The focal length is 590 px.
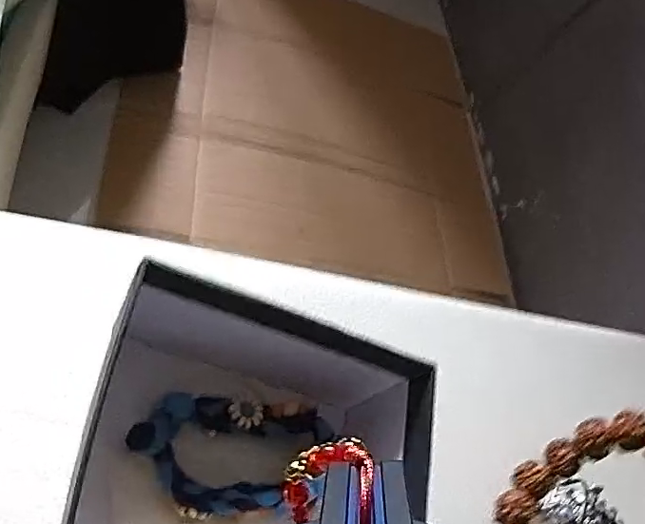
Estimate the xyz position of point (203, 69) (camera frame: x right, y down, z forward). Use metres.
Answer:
(-0.196, -0.316, 0.911)

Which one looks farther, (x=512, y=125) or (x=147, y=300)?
(x=512, y=125)

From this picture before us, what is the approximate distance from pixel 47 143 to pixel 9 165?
24.8 centimetres

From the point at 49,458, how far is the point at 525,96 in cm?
107.0

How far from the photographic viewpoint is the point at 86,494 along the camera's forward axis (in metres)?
0.173

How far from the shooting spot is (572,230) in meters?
0.898

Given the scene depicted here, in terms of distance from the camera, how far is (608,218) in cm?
83.2

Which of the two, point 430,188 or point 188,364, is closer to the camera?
point 188,364

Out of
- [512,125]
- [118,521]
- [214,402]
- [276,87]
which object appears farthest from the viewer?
[512,125]

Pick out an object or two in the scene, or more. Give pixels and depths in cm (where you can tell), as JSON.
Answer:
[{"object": "blue braided bracelet", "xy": [205, 484]}, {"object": "open black box", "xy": [262, 322], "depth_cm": 18.1}, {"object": "red cord bracelet", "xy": [328, 456]}]

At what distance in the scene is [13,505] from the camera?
0.529 ft

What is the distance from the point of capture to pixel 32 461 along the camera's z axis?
171mm

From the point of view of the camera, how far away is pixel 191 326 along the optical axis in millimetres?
188

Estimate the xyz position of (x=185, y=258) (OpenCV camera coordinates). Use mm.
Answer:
(-56, -2, 236)

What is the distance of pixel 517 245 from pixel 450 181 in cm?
17.2

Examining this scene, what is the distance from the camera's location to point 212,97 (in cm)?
89.2

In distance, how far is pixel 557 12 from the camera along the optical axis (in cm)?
99.1

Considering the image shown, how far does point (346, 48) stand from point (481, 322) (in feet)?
3.055
